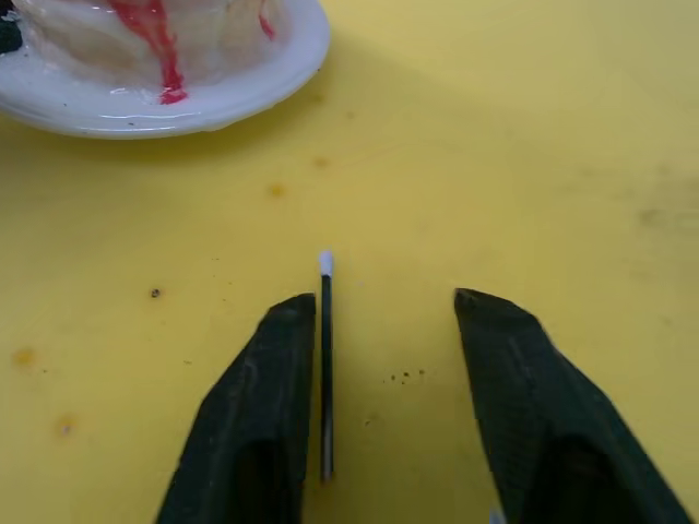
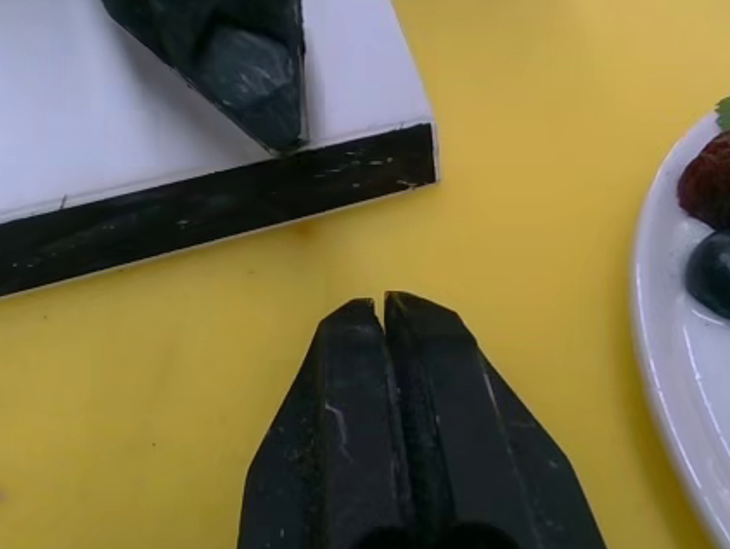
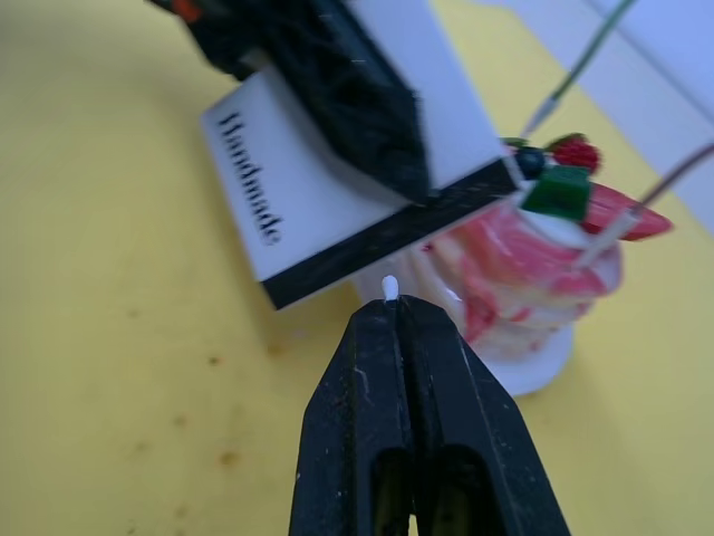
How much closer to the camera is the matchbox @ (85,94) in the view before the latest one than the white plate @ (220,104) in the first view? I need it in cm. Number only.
2.5

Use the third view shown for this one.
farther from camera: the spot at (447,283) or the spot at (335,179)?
spot at (447,283)

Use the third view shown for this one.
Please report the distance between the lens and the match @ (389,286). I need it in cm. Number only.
11.4

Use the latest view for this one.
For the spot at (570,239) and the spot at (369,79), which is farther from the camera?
spot at (570,239)

